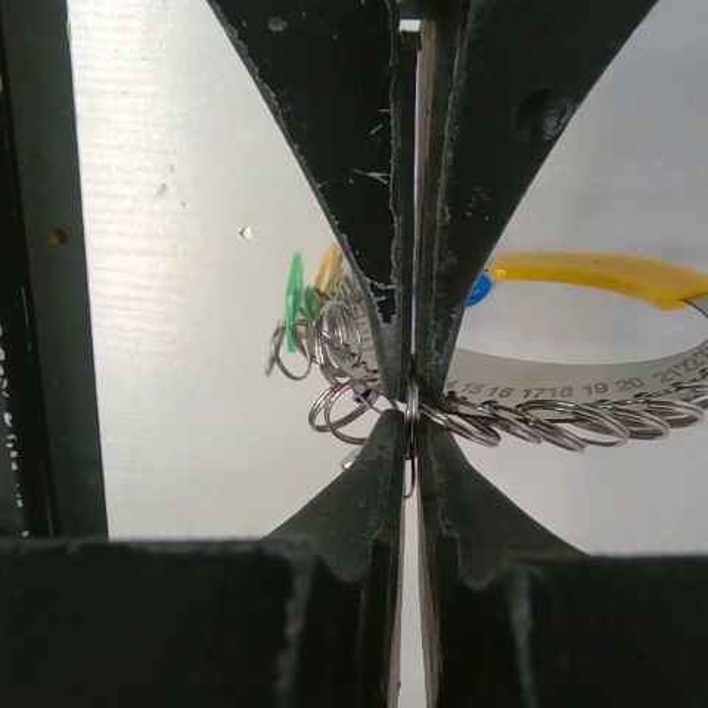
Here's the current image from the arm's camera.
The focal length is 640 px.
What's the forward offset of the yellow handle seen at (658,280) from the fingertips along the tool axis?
129mm

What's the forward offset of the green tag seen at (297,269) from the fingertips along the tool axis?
129mm

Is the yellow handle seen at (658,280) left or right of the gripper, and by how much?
right: 113mm

